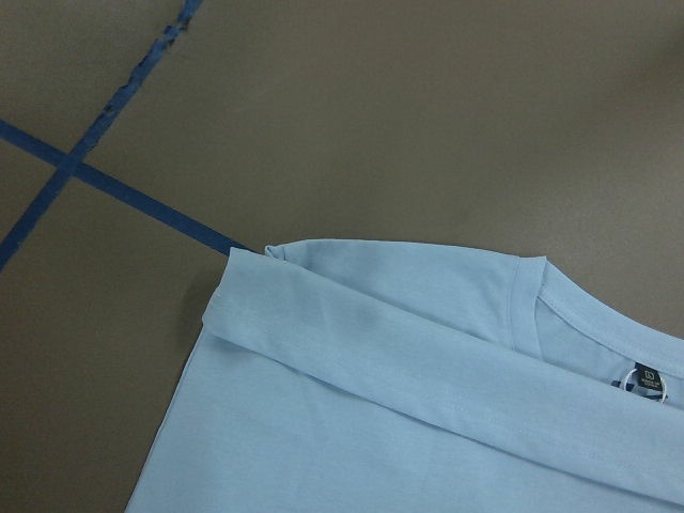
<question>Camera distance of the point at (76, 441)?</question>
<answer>0.256 m</answer>
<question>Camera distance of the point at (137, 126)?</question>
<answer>0.305 m</answer>
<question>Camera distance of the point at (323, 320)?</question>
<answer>0.281 m</answer>
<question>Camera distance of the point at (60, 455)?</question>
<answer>0.253 m</answer>
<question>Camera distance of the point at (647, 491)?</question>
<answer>0.281 m</answer>
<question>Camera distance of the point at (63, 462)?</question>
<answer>0.252 m</answer>
